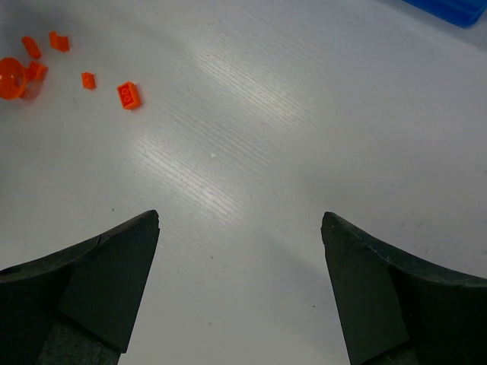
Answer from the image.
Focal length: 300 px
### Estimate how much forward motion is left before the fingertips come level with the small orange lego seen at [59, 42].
around 24.4 cm

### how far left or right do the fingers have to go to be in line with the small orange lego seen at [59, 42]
20.6 cm to the left

